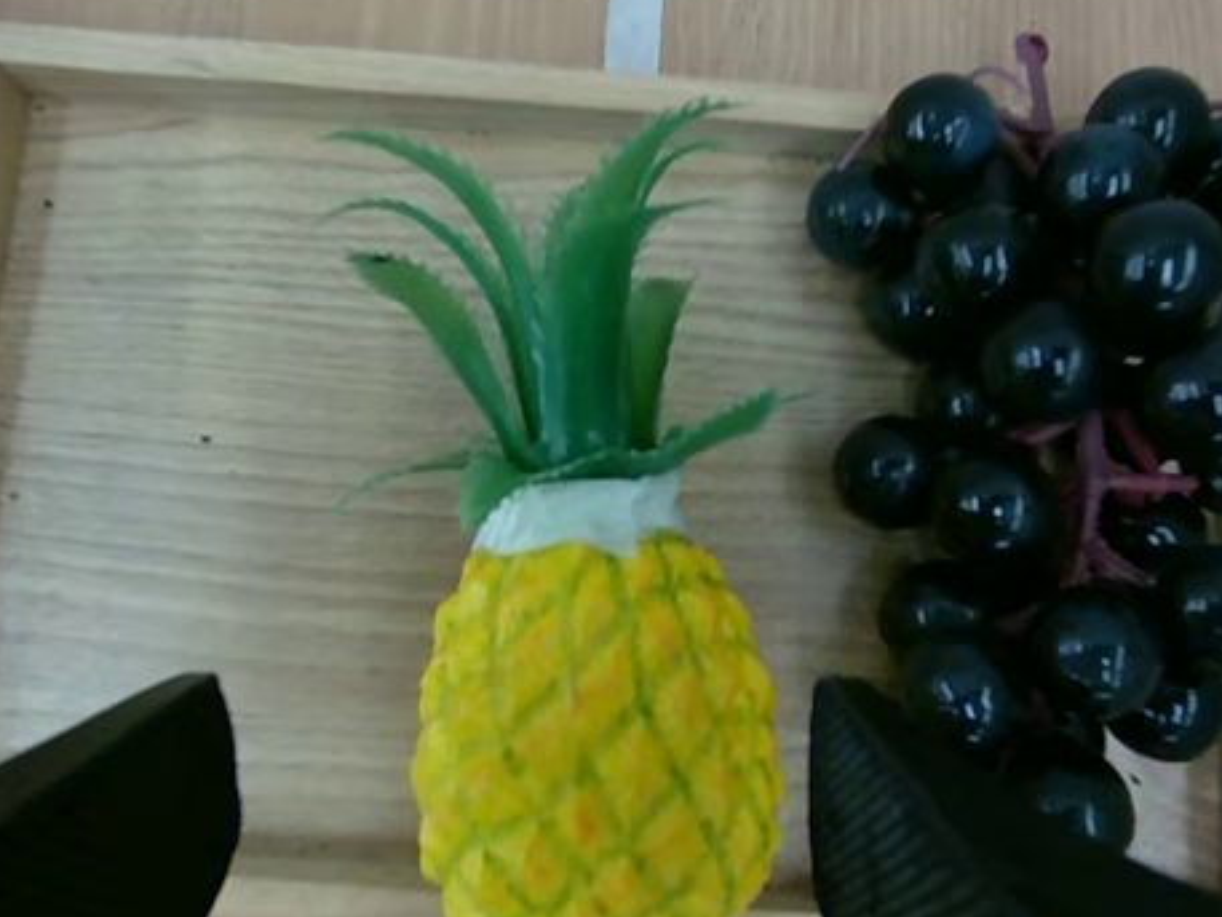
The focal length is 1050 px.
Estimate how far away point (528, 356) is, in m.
0.16
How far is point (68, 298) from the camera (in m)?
0.20
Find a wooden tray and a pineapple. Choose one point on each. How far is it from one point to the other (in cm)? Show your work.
Wooden tray: pixel (145, 378), depth ≈ 20.3 cm
Pineapple: pixel (597, 784), depth ≈ 13.9 cm
Difference in the image plane ≈ 10.8 cm
Depth difference = 20.3 - 13.9 = 6.4 cm
Distance = sqrt(difference in the image plane^2 + depth difference^2) = sqrt(10.8^2 + 6.4^2) = 12.6 cm
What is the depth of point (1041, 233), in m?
0.17
